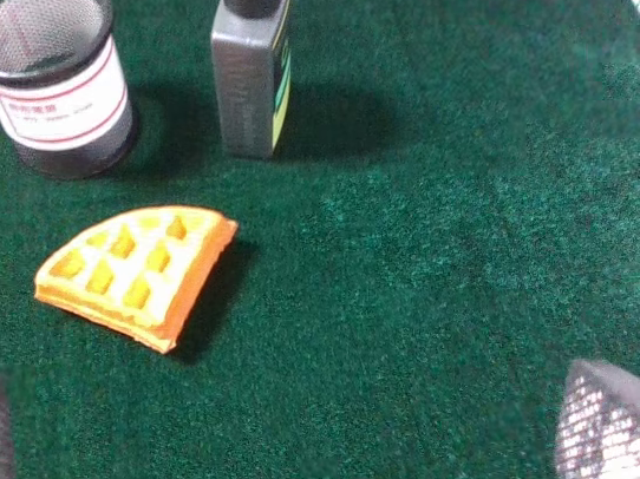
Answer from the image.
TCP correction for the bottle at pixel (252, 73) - left: 0.8 centimetres, up: 0.6 centimetres
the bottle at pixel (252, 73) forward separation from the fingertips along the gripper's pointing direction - 30.5 centimetres
